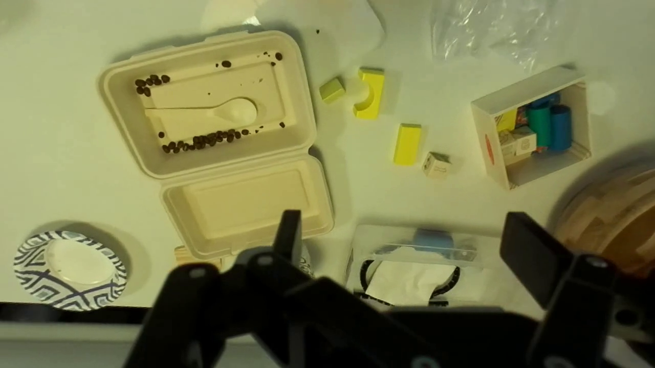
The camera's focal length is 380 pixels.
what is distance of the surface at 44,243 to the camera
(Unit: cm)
About 55.9 centimetres
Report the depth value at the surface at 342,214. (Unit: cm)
About 61.5 centimetres
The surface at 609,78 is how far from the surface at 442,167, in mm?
About 272 millimetres
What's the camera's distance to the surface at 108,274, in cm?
About 59.0 centimetres
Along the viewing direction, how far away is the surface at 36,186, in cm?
About 53.3 centimetres
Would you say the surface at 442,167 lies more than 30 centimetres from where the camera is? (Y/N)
Y
